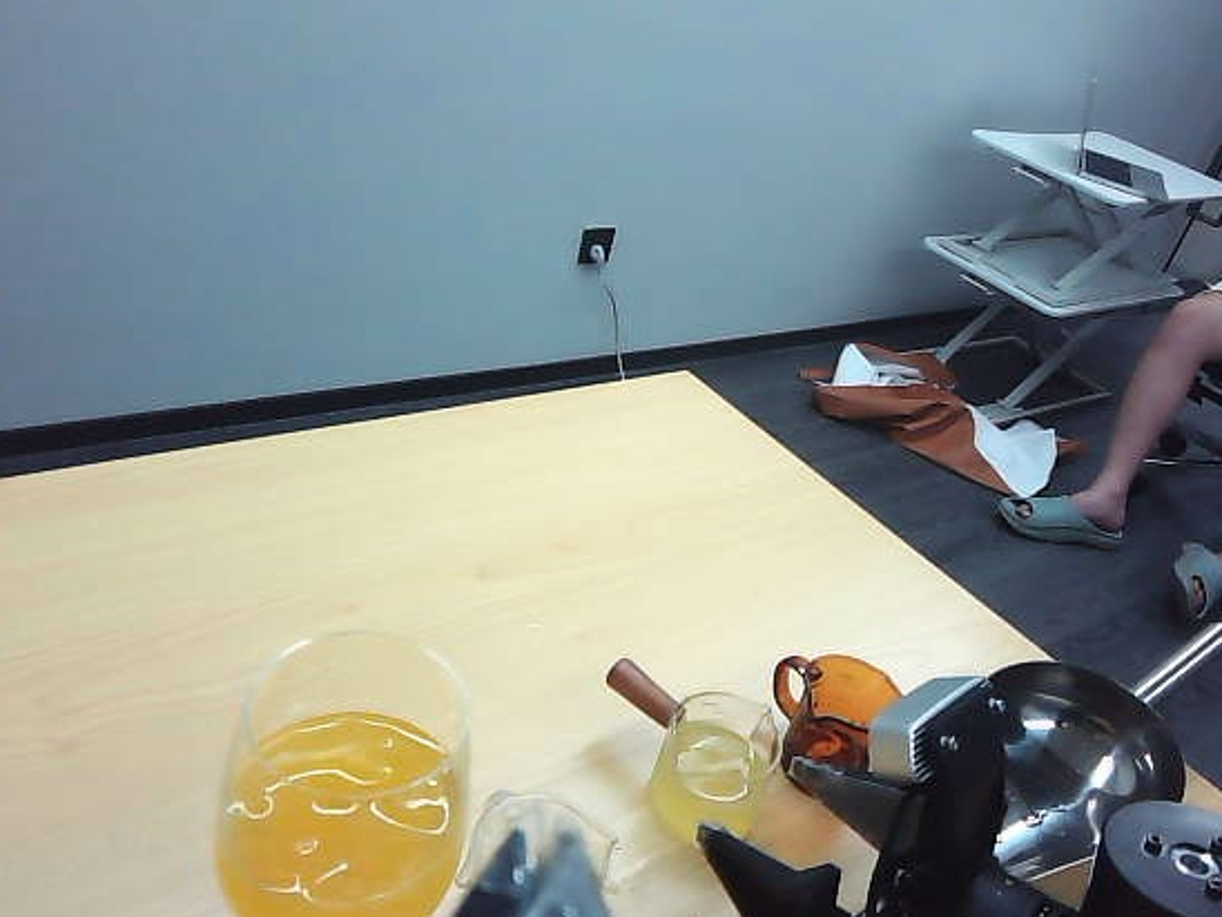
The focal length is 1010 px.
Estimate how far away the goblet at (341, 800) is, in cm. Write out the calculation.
Actual size ≈ 7.2 cm
Endpoints: (219, 800), (467, 800)
Size in the image = 467 - 219 = 248 px
Distance = focal length · actual size / size in the image = 1010 · 7.2 / 248 = 29.3 cm
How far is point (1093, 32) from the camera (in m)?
3.015
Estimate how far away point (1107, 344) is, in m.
3.658
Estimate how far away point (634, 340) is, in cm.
271.4
